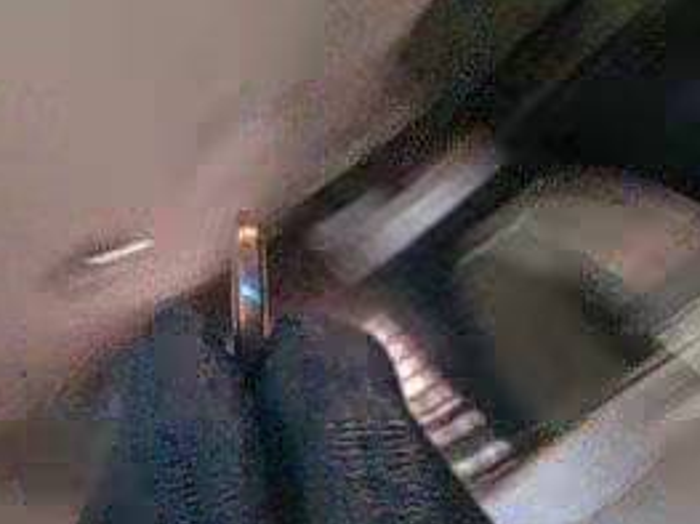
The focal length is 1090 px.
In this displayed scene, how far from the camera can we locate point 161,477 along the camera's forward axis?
6.6cm

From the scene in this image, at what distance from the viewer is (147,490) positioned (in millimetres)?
65

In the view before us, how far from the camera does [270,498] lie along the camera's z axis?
7.1cm

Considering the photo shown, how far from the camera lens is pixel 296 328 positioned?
9.0 cm

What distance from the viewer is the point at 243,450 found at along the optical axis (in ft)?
0.235

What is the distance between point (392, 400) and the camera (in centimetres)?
7.8

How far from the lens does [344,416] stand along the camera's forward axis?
74mm
